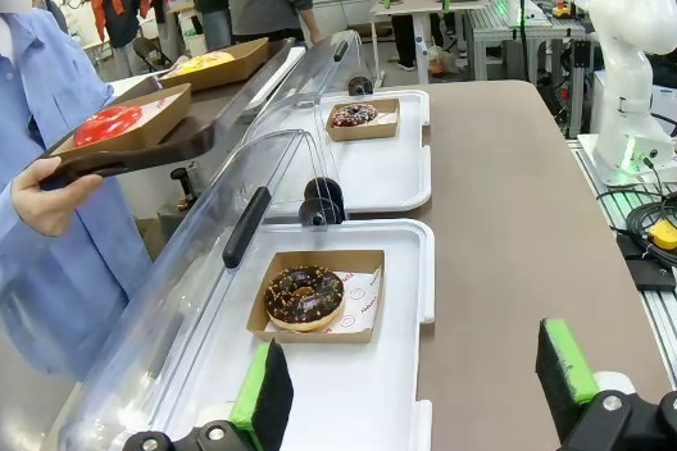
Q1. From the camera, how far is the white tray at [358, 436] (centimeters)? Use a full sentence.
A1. Relative to the camera, the white tray at [358, 436] sits at a depth of 39 centimeters.

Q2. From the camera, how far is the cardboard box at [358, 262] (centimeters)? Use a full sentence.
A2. Relative to the camera, the cardboard box at [358, 262] sits at a depth of 57 centimeters.

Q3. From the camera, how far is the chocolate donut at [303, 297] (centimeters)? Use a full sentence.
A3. Relative to the camera, the chocolate donut at [303, 297] sits at a depth of 52 centimeters.

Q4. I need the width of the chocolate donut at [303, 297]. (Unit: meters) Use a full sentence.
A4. To grasp the chocolate donut at [303, 297], the gripper must open about 0.09 meters.

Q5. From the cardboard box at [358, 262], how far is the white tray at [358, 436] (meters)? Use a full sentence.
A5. distance from the cardboard box at [358, 262] to the white tray at [358, 436] is roughly 0.23 meters

